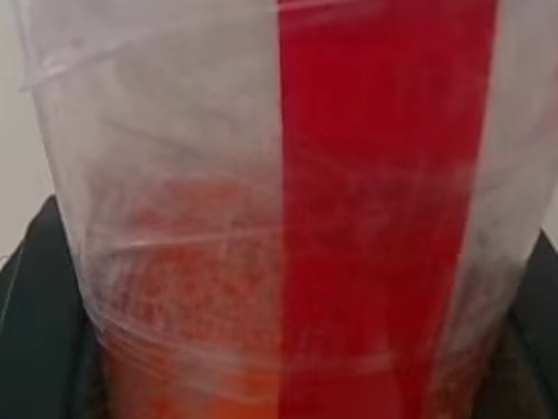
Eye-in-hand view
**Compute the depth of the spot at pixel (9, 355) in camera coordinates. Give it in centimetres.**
The range from the camera to the spot at pixel (9, 355) is 6.1 centimetres.

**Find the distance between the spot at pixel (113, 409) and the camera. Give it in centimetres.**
Measured from the camera, the spot at pixel (113, 409) is 6.8 centimetres away.

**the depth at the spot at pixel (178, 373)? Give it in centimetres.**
In this image, the depth of the spot at pixel (178, 373) is roughly 6.3 centimetres.

